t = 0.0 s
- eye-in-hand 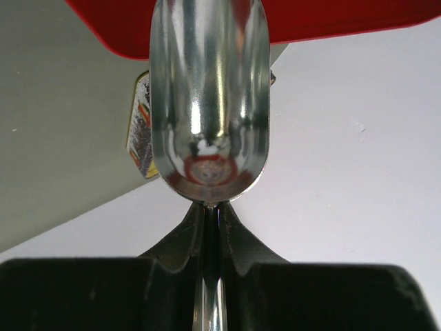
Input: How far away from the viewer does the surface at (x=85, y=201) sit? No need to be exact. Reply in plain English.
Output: Close to 49 centimeters.
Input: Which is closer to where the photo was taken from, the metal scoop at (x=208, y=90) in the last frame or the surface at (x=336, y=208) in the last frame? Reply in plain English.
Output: The metal scoop at (x=208, y=90) in the last frame.
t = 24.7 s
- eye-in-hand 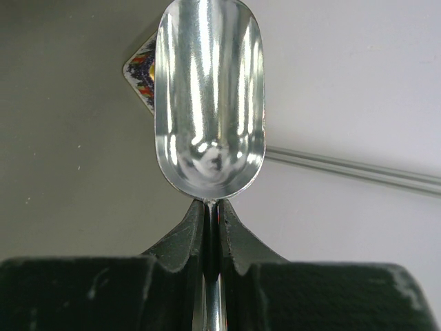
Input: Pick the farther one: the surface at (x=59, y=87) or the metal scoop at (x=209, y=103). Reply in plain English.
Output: That's the surface at (x=59, y=87).
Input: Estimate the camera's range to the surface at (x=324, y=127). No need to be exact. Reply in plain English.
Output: 61 centimeters, roughly.
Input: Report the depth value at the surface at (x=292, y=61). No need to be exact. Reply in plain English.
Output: Roughly 53 centimeters from the viewpoint.
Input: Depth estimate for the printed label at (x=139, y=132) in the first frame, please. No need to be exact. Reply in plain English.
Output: 33 centimeters, roughly.
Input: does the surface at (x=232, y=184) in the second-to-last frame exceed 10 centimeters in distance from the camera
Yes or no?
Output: Yes.
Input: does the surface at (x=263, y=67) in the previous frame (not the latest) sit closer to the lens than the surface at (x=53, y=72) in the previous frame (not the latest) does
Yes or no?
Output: Yes.
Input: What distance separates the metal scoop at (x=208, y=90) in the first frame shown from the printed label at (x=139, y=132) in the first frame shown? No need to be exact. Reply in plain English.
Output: ~22 centimeters
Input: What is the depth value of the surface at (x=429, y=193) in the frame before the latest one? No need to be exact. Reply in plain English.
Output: Maybe 36 centimeters.
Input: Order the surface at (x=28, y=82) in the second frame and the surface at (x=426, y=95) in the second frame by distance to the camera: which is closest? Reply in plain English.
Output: Pretty sure it's the surface at (x=28, y=82) in the second frame.
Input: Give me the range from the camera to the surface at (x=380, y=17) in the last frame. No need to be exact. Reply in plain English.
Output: It's about 40 centimeters away.
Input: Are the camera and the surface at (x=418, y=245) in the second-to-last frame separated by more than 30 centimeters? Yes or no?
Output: Yes.
